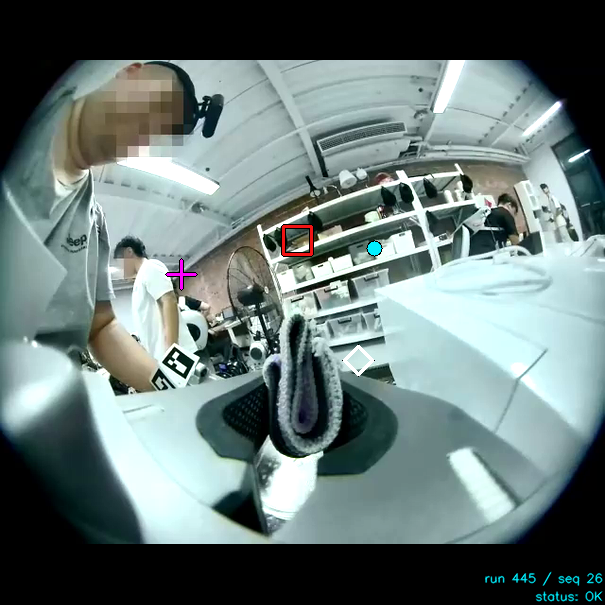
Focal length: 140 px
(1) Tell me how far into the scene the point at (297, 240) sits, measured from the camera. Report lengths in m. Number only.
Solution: 1.80
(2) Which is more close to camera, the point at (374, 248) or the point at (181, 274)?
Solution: point at (374, 248)
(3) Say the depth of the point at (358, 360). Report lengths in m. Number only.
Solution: 1.51
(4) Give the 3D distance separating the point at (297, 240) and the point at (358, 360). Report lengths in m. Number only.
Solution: 1.68
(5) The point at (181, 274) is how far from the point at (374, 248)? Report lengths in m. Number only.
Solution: 4.72
